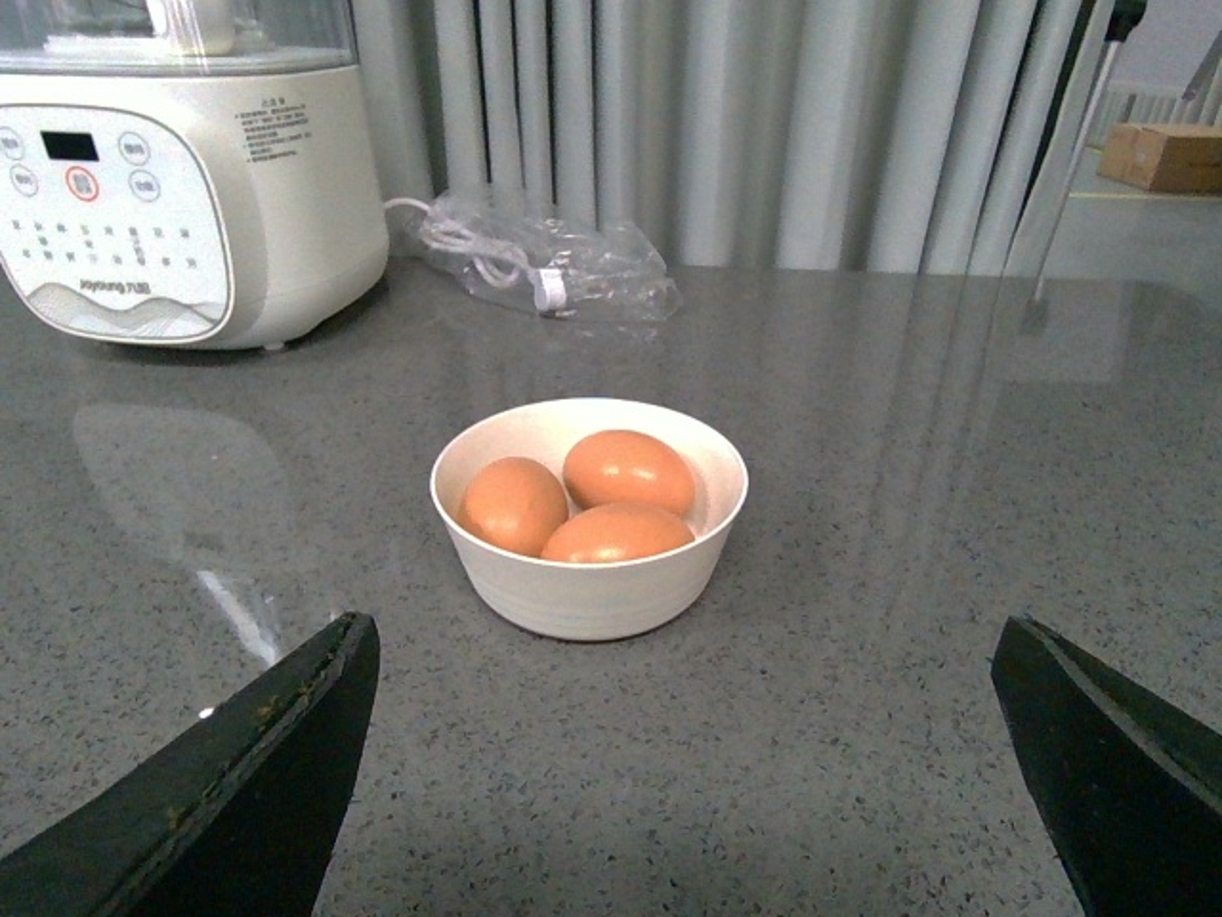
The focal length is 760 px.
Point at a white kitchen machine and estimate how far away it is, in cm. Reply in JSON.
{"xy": [193, 201], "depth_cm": 41.3}
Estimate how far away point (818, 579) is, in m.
0.307
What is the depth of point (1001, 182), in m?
0.638
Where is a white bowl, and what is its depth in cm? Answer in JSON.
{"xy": [554, 600], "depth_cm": 25.2}
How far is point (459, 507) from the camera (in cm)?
28.8
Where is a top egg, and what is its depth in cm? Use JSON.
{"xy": [617, 467], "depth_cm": 30.5}
